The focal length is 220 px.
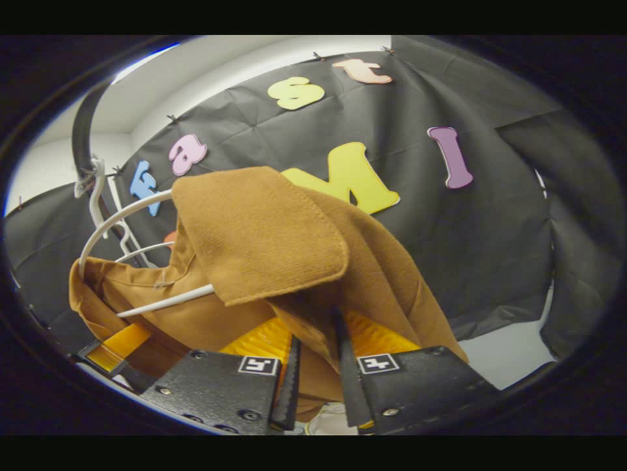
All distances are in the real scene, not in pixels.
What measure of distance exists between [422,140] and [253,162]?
2.281 ft

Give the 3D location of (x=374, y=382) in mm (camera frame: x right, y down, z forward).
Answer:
(23, 58, 57)

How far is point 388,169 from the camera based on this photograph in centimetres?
72.3

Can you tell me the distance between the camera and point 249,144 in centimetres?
86.1

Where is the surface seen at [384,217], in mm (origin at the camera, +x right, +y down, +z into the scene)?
(271, -83, 791)

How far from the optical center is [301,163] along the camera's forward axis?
2.659ft

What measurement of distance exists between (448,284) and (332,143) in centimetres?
81.5

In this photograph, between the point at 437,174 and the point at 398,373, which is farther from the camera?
the point at 437,174

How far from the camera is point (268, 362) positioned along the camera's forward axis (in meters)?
0.07

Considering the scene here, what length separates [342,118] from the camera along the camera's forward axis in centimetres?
70.0

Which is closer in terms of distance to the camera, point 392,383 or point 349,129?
point 392,383

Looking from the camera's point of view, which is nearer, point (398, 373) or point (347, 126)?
point (398, 373)

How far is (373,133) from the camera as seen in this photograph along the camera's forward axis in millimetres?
685

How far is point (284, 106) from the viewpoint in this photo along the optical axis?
750 millimetres

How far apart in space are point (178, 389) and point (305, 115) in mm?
918

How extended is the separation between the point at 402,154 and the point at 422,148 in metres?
0.08

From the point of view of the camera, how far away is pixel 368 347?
0.09m
